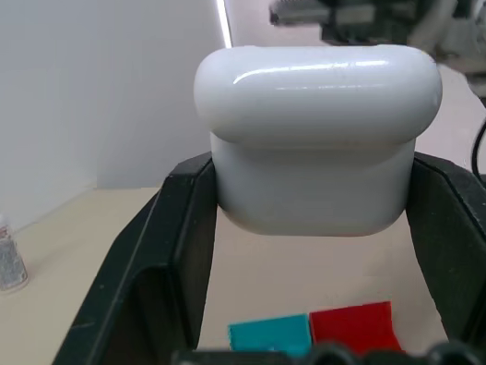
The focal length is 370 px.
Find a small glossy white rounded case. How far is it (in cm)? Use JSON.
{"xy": [315, 127], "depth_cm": 7.4}
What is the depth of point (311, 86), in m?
0.072
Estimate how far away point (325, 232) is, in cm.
9.3
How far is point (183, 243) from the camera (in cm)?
6.3
